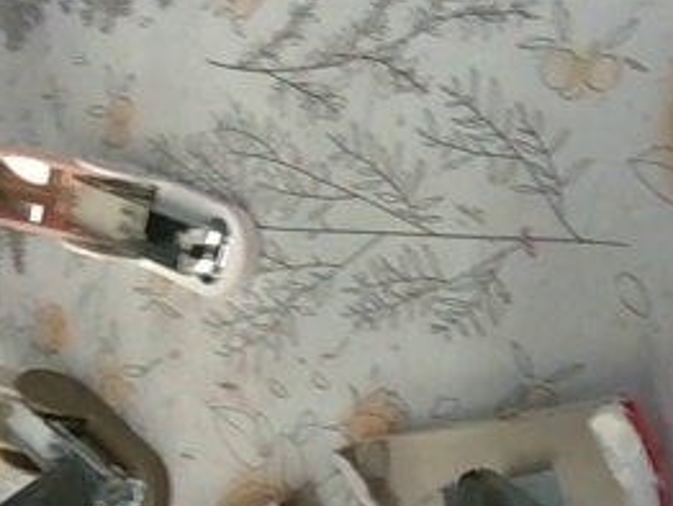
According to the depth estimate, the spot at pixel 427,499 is 251 mm from the camera.
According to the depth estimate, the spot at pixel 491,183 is 246 mm from the camera.
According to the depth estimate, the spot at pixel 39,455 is 316 mm from the camera.
